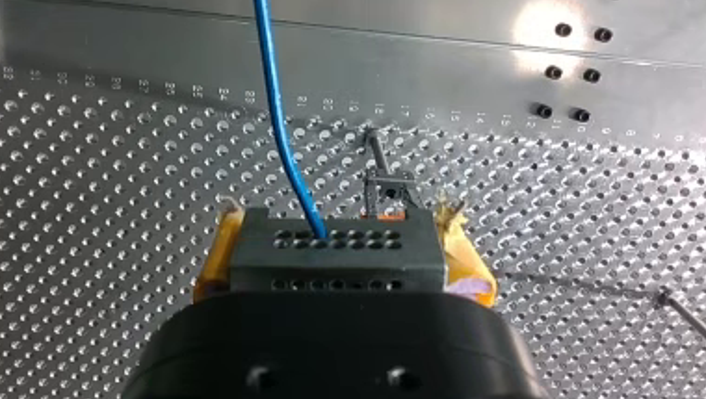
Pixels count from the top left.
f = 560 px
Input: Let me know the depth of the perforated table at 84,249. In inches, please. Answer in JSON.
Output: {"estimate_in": 19.5}
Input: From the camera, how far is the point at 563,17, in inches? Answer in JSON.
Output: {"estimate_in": 17.2}
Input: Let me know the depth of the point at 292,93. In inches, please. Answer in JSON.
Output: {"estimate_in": 17.8}
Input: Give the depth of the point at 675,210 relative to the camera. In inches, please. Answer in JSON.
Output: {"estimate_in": 19.4}
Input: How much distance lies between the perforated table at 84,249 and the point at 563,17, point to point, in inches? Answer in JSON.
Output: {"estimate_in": 17.5}
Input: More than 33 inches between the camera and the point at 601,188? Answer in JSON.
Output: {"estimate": false}
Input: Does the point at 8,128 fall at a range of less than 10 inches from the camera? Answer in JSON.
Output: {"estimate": false}
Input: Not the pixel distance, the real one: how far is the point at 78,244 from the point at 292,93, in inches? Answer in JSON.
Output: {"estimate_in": 9.3}
